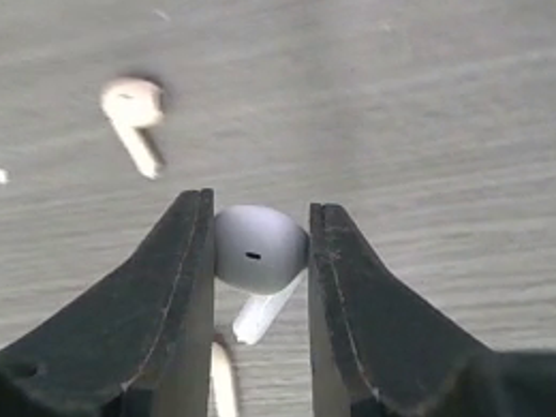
Q: the depth at the spot at pixel (334, 93)?
[a] 17.0 centimetres
[b] 7.8 centimetres
[c] 25.1 centimetres
[d] 11.5 centimetres
A: [c] 25.1 centimetres
Q: Depth reading at the spot at pixel (163, 388)?
[a] 3.5 centimetres
[b] 0.9 centimetres
[c] 7.1 centimetres
[d] 1.7 centimetres
A: [c] 7.1 centimetres
Q: The spot at pixel (24, 165) from the spot at pixel (163, 388), distance?
[a] 46.5 centimetres
[b] 11.0 centimetres
[c] 22.6 centimetres
A: [c] 22.6 centimetres
Q: how far away is the spot at pixel (383, 375) from the camera in this shot
[a] 11.6 centimetres
[b] 7.6 centimetres
A: [b] 7.6 centimetres
Q: is the camera less than 70 centimetres away from the spot at pixel (24, 165)
[a] No
[b] Yes
A: [b] Yes
Q: Estimate the true distance between the spot at pixel (334, 93) and the spot at pixel (120, 178).
[a] 46.0 centimetres
[b] 7.7 centimetres
[c] 13.9 centimetres
[d] 25.3 centimetres
A: [b] 7.7 centimetres
Q: How far is the spot at pixel (120, 178) from me, looking through this camera?
[a] 46.6 centimetres
[b] 27.4 centimetres
A: [b] 27.4 centimetres
Q: what's the real distance the spot at pixel (11, 298) to the spot at pixel (452, 390)
[a] 15.2 centimetres
[b] 8.3 centimetres
[c] 51.1 centimetres
[d] 27.9 centimetres
A: [d] 27.9 centimetres
